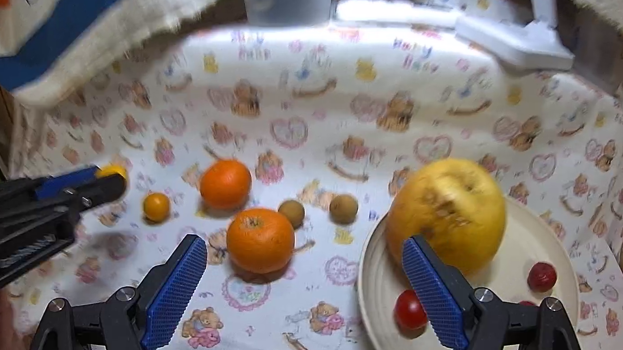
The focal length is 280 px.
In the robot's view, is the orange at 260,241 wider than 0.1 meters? no
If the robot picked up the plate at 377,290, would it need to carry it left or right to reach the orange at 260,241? left
